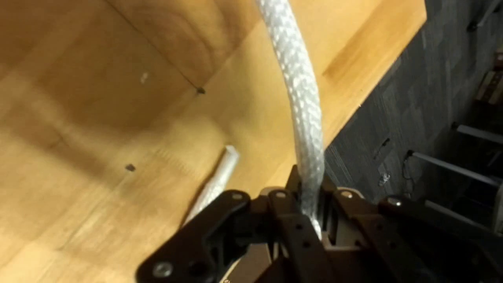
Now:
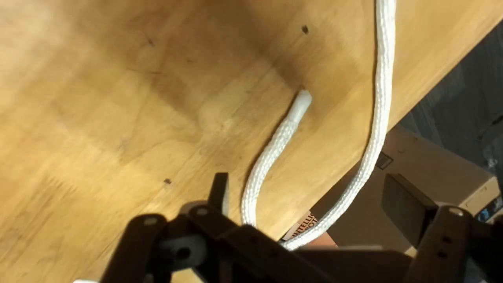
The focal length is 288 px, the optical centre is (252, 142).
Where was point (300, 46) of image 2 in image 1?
[128, 182]
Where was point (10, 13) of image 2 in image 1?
out of view
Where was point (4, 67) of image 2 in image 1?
out of view
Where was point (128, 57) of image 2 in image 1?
out of view
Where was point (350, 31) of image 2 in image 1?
[193, 153]
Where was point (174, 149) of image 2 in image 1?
out of view
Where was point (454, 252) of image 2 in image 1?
on the gripper
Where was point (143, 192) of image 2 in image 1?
out of view
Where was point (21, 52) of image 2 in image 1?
out of view
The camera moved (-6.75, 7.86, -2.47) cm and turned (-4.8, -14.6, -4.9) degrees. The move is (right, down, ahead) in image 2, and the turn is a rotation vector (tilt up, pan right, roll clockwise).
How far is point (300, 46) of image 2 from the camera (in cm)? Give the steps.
In image 1: (128, 182)
Lens distortion: small
With the camera's turn undone = (128, 182) rotated by (4.8, 14.6, 4.9) degrees = (207, 149)
Parallax in y = 149 - 46 = 103 px
Pixels from centre = 149 - 142 = 7 px
Depth = (focal length * move down - pixels from centre * move ahead) / parallax = (288 * 7.86 - 7 * (-2.47)) / 103 = (2263.68 - (-17.29)) / 103 = 2280.97 / 103 = 22.1 cm
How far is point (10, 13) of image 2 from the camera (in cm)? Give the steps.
In image 1: out of view, so can't triangulate
Depth ≈ 15.4 cm
